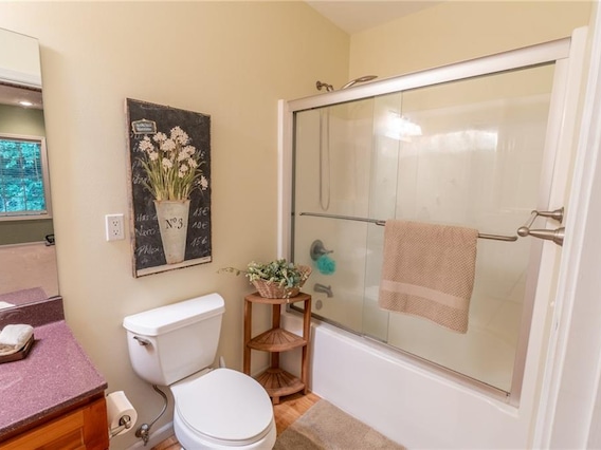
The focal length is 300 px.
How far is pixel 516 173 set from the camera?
69.8 inches

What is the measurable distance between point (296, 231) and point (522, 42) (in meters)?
1.81

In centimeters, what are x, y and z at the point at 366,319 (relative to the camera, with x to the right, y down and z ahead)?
(45, 64, 201)

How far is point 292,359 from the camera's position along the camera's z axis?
2.09 meters

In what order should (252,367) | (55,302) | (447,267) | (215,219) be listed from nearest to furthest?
(55,302) → (447,267) → (215,219) → (252,367)

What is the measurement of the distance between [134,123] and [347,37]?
6.30 ft

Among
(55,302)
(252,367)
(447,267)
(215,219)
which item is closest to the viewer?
(55,302)

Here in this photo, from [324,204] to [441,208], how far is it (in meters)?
0.82

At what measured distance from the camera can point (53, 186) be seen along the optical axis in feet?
3.86

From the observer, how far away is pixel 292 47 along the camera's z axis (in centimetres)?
201

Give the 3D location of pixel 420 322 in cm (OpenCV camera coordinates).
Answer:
(78, 64, 195)

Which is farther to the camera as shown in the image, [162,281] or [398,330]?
[398,330]

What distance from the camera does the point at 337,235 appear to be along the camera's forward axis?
2330 millimetres

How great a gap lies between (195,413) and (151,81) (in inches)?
58.1

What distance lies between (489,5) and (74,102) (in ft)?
7.61

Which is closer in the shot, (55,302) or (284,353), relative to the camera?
(55,302)

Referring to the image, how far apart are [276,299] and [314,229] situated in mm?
685

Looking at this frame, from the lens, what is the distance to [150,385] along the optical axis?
154 centimetres

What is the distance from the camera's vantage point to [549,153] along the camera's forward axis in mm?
1170

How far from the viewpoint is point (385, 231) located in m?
1.63

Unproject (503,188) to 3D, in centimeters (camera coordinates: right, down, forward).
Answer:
(123, -22, 182)

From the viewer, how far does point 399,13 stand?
2134 mm

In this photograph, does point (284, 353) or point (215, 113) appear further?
point (284, 353)
